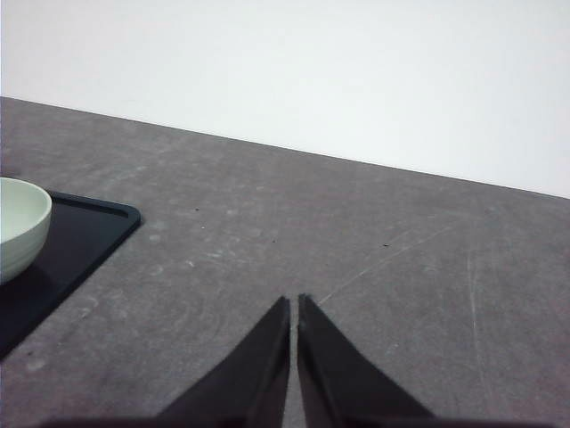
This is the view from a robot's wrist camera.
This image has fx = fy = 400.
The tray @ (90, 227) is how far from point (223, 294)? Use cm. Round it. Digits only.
16
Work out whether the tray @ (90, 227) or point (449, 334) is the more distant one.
tray @ (90, 227)
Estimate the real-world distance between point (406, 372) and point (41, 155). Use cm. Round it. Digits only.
53
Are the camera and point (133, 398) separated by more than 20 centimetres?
yep
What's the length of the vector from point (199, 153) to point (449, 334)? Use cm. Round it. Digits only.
46
